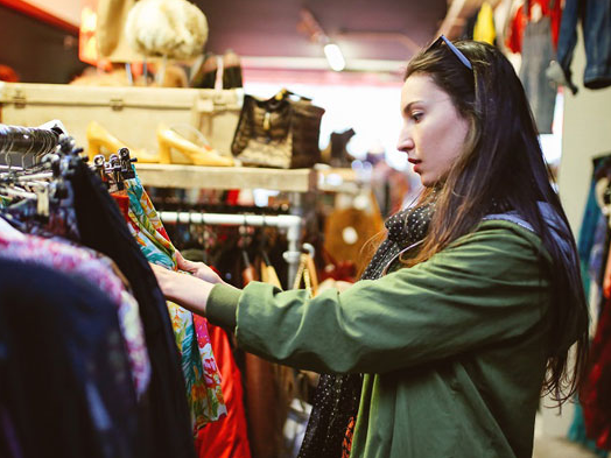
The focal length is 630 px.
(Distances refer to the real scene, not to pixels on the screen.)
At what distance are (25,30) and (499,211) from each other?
15.5 feet

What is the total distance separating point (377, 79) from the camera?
35.1 feet

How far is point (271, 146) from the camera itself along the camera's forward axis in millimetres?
2149

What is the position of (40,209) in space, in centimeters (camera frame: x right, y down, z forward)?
(-32, -2, 76)

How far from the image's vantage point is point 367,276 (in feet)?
4.36

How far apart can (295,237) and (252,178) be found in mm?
323

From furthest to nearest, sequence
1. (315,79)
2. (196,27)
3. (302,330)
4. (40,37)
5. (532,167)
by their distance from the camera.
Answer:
(315,79) > (40,37) > (196,27) > (532,167) > (302,330)

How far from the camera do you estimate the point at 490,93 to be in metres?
1.13

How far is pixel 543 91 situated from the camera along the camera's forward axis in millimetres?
3260

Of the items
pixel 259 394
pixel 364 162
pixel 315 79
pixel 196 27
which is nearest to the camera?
pixel 259 394

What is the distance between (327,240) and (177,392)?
3.76 m

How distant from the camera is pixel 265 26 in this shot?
787 centimetres

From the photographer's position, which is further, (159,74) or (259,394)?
(159,74)

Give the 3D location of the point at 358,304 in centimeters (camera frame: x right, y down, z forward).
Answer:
(8, 12, 100)

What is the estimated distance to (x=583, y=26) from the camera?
254cm

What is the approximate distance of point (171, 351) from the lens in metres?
0.82

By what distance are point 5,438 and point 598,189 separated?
2.96 meters

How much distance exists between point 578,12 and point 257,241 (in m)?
1.66

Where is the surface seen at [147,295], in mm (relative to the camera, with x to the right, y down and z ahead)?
(-204, 86, 810)

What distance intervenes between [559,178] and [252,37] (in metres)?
5.41

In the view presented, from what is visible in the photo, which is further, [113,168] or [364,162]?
[364,162]

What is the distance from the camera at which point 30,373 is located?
627 millimetres

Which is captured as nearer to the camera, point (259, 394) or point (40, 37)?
point (259, 394)
